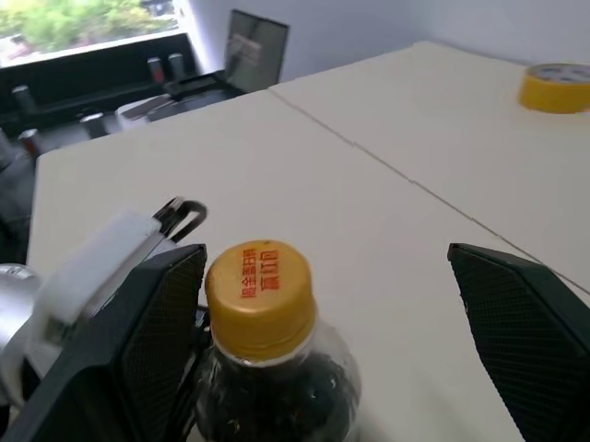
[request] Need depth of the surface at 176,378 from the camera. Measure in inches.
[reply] Approx. 3.0 inches
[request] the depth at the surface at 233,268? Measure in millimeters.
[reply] Approx. 96 millimeters
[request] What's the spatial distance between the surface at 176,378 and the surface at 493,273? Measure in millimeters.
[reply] Approx. 74 millimeters
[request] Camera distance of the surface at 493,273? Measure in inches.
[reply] Approx. 3.2 inches
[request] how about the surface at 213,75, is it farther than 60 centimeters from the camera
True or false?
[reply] True
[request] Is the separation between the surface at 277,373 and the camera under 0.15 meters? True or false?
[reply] True
